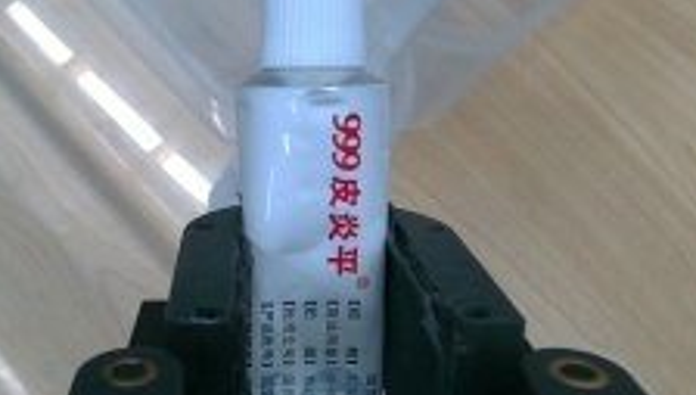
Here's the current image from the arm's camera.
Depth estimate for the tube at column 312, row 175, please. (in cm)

The tube at column 312, row 175 sits about 9.3 centimeters away.

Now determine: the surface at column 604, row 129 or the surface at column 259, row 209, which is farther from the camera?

My answer is the surface at column 604, row 129.

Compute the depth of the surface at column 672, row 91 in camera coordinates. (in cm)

Depth: 32.9 centimeters.

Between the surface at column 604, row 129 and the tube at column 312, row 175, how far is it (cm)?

About 25.5 centimeters.

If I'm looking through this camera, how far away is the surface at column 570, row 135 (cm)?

About 31.4 centimeters from the camera.

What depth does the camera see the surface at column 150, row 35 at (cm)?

29.7 centimeters, roughly.

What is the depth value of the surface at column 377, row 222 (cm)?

Estimated at 9.6 centimeters.

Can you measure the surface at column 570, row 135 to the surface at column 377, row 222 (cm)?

Estimated: 23.9 centimeters.

